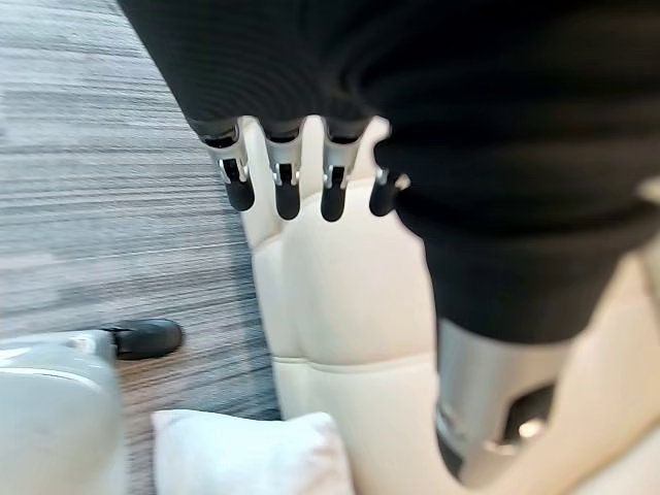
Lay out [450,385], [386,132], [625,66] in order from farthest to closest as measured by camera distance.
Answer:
[386,132] > [450,385] > [625,66]

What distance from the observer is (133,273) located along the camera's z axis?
1.812 feet

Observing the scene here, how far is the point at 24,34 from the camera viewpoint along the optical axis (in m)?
0.544

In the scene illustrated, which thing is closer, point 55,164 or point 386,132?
point 386,132

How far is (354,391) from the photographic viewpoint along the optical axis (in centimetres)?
34.1

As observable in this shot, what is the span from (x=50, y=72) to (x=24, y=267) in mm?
342

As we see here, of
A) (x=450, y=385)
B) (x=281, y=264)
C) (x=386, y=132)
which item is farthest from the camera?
(x=281, y=264)

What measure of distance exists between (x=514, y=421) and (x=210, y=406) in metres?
0.603

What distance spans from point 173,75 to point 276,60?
0.030 metres

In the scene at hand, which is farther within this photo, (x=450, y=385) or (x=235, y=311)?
(x=235, y=311)

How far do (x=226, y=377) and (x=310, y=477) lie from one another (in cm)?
34.4

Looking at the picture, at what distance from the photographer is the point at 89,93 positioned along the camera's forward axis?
1.873 feet

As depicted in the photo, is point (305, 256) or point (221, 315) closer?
point (305, 256)

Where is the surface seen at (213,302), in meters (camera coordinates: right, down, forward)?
(-0.225, 0.065, 0.594)

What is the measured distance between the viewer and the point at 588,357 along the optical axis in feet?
1.372

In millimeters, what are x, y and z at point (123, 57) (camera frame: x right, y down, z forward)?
(-397, -392, 602)

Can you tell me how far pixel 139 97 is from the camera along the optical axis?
0.602 meters

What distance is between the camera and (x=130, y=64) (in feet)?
1.986

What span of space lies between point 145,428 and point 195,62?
606mm

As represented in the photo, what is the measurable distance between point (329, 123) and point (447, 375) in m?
0.097

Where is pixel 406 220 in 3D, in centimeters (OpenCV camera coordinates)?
(1.4, -0.9, 6.4)

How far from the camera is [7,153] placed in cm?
51.0

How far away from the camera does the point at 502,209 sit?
0.049 m
